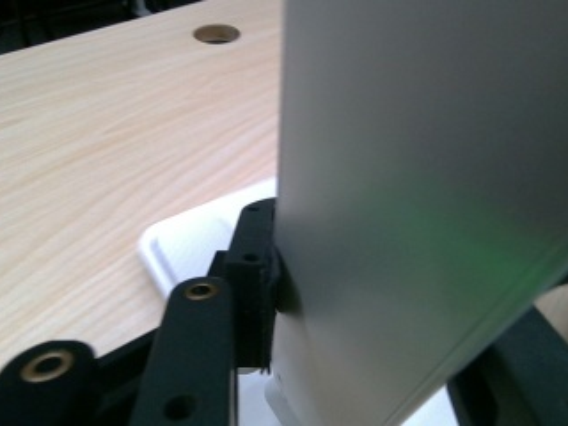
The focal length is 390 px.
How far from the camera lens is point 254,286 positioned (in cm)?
8.0

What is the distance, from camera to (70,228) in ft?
0.738

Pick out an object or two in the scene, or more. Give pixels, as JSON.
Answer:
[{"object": "stem", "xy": [451, 178]}]

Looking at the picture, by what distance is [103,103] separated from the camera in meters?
0.310

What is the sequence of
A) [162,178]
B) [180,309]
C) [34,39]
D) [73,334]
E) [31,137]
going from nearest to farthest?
[180,309] → [73,334] → [162,178] → [31,137] → [34,39]

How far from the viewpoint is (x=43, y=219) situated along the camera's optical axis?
229 millimetres

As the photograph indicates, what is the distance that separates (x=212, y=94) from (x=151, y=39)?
4.85 inches

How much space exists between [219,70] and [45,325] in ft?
0.837

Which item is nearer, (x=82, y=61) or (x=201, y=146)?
(x=201, y=146)

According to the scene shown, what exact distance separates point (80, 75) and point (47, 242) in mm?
186

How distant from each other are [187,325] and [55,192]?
22.3 centimetres

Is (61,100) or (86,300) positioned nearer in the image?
(86,300)

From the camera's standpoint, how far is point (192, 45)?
1.257 ft

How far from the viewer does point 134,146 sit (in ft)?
0.905

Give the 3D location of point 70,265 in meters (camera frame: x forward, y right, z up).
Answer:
(0.209, -0.114, -0.028)

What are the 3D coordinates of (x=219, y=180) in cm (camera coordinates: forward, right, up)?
(25.7, -4.3, 2.2)

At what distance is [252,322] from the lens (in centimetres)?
8.2

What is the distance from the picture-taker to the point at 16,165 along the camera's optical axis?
25.8 cm
